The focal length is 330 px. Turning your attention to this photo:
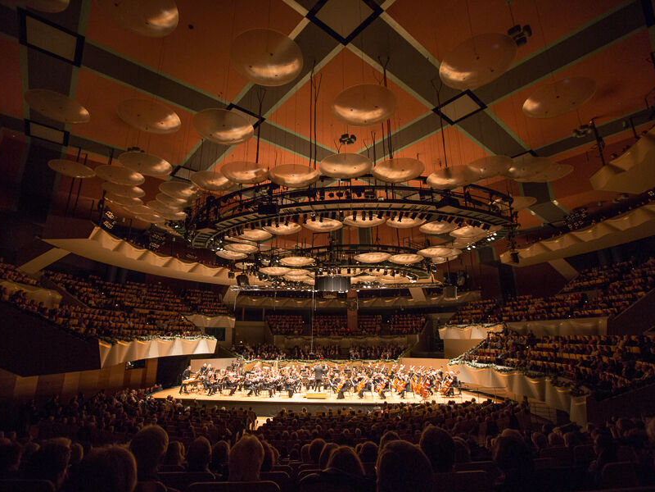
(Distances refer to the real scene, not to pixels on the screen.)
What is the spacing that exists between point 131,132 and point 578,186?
1565cm

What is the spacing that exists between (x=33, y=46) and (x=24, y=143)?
613cm

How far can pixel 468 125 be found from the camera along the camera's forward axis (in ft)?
30.8

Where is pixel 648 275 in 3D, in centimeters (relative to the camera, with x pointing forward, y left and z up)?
(1428, -1350, -123)

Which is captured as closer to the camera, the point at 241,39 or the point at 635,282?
the point at 241,39

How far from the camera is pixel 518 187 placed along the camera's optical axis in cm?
1349

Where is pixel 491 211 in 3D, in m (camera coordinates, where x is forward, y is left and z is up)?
(9.53, -4.64, 0.98)

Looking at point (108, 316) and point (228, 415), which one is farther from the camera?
point (108, 316)

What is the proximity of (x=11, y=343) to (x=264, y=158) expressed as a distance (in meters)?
9.52

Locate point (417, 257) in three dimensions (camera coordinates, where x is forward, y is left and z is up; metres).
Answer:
(13.86, -3.73, -0.49)

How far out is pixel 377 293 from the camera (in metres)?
31.8

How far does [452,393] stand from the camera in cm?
1736

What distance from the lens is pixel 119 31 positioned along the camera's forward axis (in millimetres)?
6560

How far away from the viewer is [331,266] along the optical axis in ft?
48.7

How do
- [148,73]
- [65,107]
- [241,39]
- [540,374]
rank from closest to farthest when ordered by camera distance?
1. [241,39]
2. [65,107]
3. [148,73]
4. [540,374]

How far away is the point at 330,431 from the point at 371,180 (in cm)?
865

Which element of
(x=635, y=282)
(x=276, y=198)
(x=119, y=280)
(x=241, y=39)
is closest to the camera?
(x=241, y=39)

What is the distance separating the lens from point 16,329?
998 cm

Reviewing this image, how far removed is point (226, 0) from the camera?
592 centimetres

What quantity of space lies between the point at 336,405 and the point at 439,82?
45.6 feet

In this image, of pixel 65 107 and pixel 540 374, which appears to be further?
pixel 540 374

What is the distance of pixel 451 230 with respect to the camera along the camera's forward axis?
11.8m

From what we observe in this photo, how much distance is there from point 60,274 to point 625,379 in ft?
78.2
